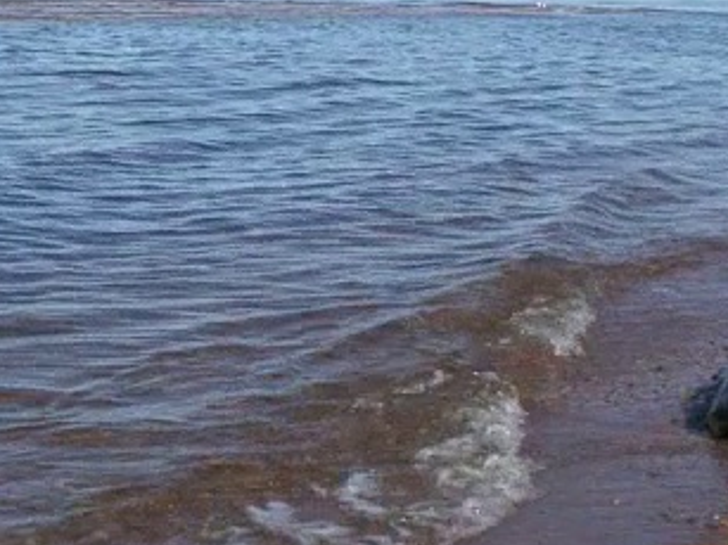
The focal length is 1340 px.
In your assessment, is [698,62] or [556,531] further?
[698,62]

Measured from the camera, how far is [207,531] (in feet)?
17.8

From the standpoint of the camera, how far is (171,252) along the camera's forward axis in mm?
10335

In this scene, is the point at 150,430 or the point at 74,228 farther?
the point at 74,228

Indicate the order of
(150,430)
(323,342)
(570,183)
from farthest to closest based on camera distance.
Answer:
(570,183) > (323,342) > (150,430)

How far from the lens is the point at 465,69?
2869 centimetres

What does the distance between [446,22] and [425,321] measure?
42599mm

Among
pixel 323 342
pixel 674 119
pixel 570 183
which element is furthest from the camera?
pixel 674 119

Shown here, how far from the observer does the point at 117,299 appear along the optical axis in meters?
8.89

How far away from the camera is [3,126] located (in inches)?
669

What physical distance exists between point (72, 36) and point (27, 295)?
26235mm

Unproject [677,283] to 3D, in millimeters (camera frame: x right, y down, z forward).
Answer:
(2317, 78, 9867)

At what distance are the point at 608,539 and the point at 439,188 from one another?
8.33 metres

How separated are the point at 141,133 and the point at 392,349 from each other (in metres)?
9.61

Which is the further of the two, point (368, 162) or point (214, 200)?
point (368, 162)

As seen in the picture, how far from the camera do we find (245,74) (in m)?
25.2

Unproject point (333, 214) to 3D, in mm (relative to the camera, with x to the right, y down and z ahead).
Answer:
(-276, -522, 11962)

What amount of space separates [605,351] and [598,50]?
29.7 meters

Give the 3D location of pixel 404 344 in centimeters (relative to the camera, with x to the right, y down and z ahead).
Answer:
(24, 43, 802)

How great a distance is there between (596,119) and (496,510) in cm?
1515

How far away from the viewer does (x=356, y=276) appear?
9709 mm

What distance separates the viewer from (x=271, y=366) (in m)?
7.59

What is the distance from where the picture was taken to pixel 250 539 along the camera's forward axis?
5.37m
